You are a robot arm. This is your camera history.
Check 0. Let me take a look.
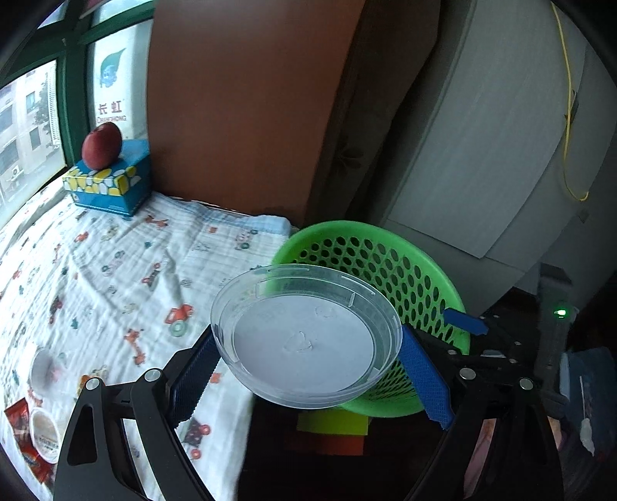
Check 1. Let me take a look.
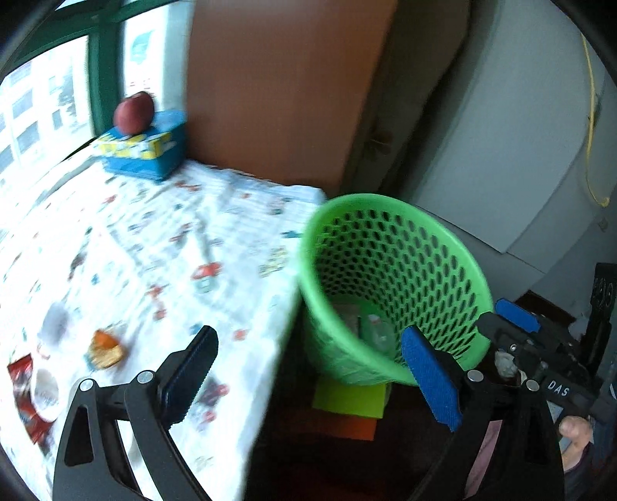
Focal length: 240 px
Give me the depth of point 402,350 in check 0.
Point 402,350 in check 0 is at a depth of 10.3 cm.

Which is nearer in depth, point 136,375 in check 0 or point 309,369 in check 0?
Between point 136,375 in check 0 and point 309,369 in check 0, the lens is nearest to point 309,369 in check 0.

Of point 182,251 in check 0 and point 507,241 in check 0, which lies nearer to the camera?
When point 182,251 in check 0 and point 507,241 in check 0 are compared by distance to the camera, the closer is point 182,251 in check 0.

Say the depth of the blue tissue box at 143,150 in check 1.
The distance between the lens and the blue tissue box at 143,150 in check 1 is 30.0 cm.

